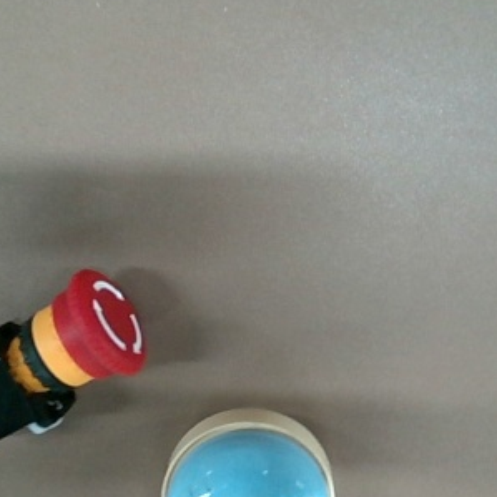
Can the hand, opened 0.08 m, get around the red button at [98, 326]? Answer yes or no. yes
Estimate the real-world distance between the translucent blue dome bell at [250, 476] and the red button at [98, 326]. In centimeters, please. 7.0
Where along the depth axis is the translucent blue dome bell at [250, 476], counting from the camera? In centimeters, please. 21.4
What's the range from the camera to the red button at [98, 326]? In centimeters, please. 20.1
